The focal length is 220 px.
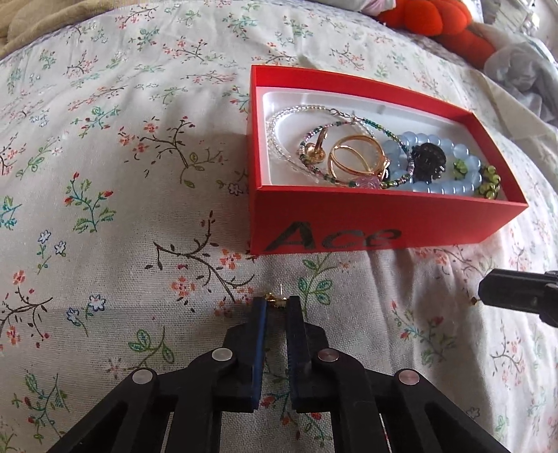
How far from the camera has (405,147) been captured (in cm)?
12.5

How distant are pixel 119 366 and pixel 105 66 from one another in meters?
0.35

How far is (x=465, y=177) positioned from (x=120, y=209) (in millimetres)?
208

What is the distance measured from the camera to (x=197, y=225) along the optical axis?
0.13 meters

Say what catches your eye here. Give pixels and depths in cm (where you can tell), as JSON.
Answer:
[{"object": "blue bead bracelet", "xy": [432, 188]}, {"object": "small gold earring", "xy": [274, 297], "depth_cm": 12.1}, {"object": "red box", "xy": [383, 216], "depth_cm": 10.7}]

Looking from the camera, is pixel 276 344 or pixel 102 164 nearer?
pixel 276 344

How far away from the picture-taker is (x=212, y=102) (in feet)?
0.59

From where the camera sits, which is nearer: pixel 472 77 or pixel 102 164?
pixel 102 164

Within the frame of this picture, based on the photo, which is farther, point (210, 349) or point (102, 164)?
point (102, 164)

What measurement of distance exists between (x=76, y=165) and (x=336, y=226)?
0.17 m

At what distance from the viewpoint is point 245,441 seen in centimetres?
8.4

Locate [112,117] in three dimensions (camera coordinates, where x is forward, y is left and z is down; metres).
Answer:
(0.155, 0.131, -0.092)

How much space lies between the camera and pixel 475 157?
0.13 m

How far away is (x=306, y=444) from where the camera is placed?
0.09 meters

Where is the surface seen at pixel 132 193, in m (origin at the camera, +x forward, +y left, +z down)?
(0.129, 0.085, -0.024)

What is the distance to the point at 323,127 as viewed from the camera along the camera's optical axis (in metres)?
0.14

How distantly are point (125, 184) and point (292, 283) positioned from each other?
0.11 metres

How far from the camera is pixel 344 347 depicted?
0.11m
